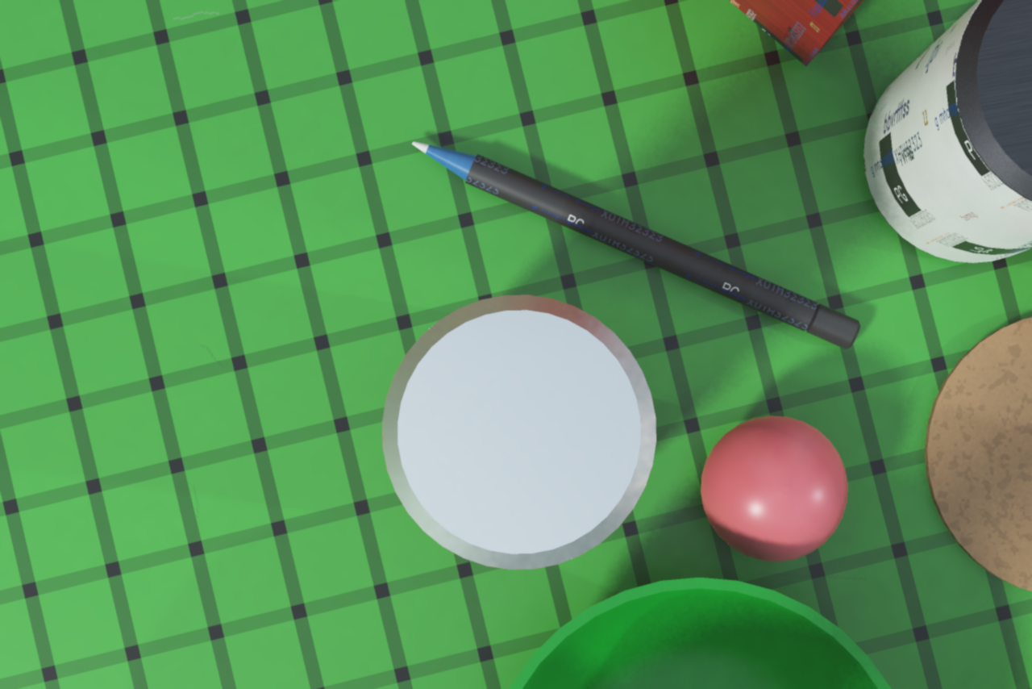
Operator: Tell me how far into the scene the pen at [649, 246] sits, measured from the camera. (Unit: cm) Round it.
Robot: About 53 cm.
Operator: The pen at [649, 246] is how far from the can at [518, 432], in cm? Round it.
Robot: That's roughly 13 cm.
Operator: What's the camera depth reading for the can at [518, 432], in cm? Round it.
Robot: That's 42 cm.
